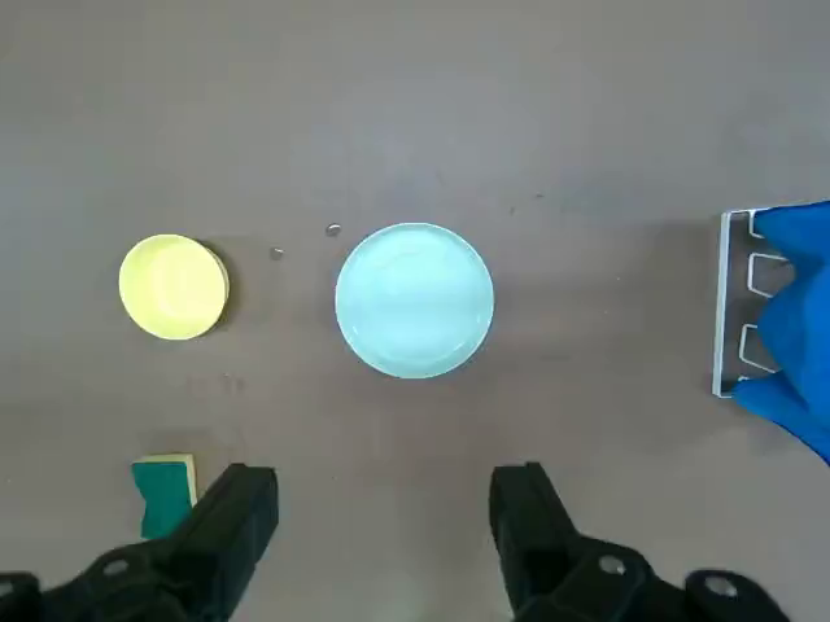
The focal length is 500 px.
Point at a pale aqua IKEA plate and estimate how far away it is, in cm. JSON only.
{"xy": [413, 294], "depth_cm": 59.9}
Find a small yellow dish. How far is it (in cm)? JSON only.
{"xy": [174, 285], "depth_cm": 59.3}
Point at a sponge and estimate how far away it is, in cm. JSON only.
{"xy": [165, 478], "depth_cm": 62.0}
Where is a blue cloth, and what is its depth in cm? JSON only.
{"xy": [791, 398], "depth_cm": 50.5}
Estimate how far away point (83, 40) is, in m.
0.55
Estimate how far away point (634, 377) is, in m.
0.62
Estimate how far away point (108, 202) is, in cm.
58.0
